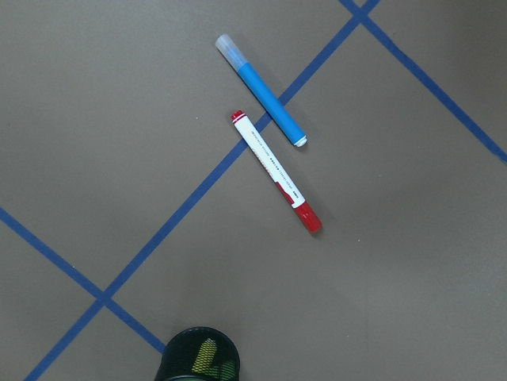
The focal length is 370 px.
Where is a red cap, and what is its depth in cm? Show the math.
Location: (303, 210)
Opposite edges: (300, 205), (317, 230)
Size in the image = √((317 − 300)² + (230 − 205)²) = 30 px
Physical size ≈ 3.1 cm
Distance from the camera = focal length × physical size / size in the image = 370 × 3.1 / 30 = 38.2 cm
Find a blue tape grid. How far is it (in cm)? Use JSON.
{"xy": [360, 13], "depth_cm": 37.1}
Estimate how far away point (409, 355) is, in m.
0.393
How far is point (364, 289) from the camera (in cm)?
38.7
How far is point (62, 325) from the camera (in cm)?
37.8
